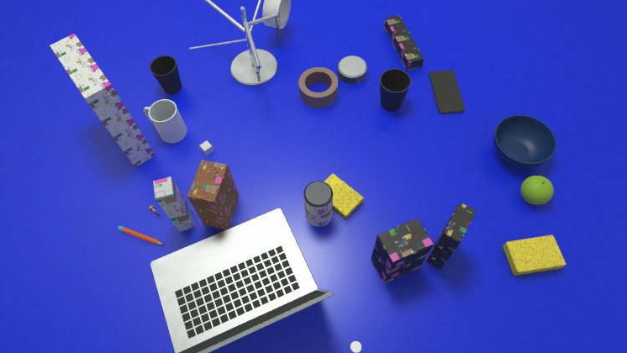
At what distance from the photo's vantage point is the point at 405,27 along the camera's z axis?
4.467 ft

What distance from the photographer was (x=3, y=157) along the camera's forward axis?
121.4 cm

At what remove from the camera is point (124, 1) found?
1.51 meters

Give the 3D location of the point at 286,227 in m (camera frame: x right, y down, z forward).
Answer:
(-0.066, 0.123, 1.085)

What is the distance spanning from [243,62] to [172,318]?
75.5cm

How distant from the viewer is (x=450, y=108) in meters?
1.25

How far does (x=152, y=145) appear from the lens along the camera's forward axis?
4.007 ft

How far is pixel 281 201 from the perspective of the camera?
1132 millimetres

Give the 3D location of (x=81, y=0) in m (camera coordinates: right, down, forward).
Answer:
(-0.803, -0.608, 1.518)

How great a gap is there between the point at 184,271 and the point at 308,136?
476 mm

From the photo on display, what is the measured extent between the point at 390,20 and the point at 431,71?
214mm

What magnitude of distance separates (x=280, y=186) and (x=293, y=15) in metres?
0.63

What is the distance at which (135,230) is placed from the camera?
1101 mm

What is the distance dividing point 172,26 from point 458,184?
1.02m

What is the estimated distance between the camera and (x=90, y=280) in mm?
1043

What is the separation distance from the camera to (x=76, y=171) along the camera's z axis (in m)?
1.19

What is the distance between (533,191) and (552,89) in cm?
38.7

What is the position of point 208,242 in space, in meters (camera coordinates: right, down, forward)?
(-0.251, 0.158, 1.070)
